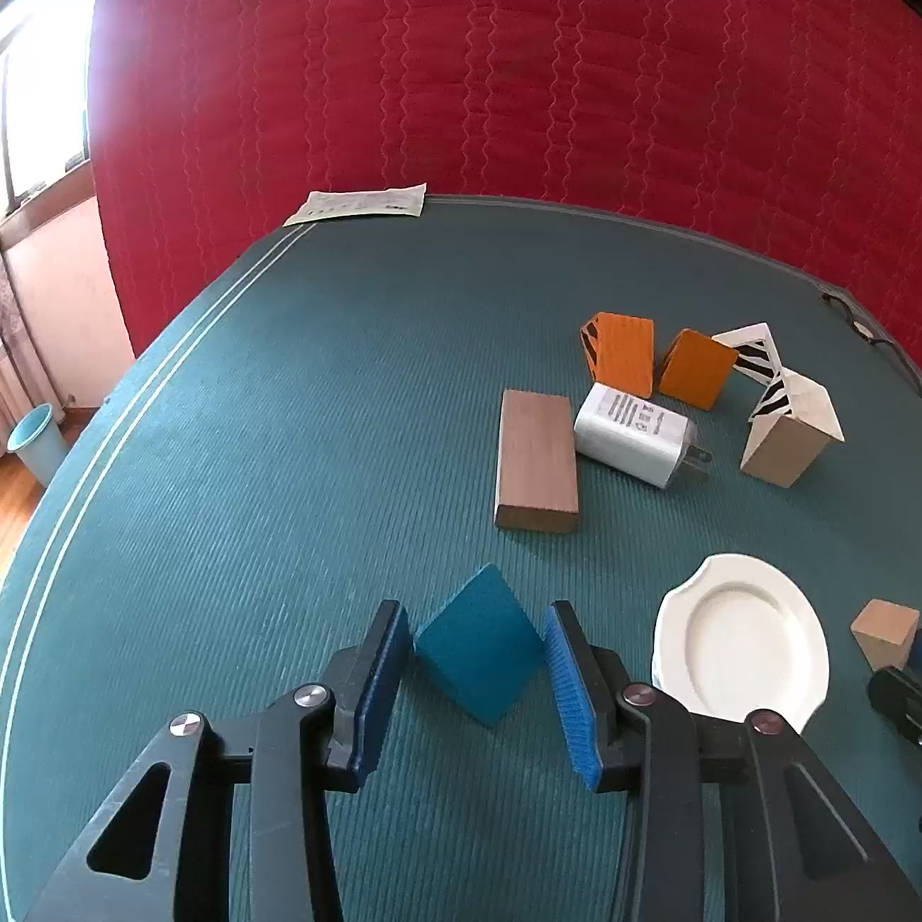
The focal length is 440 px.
Q1. Looking at this photo, which side of the teal block near [482, 648] holds the white charger, right or left?
A1. right

Q2. If the photo is flipped horizontally, on which side of the teal block near [482, 648] would the white charger appear: right or left?
A2. left

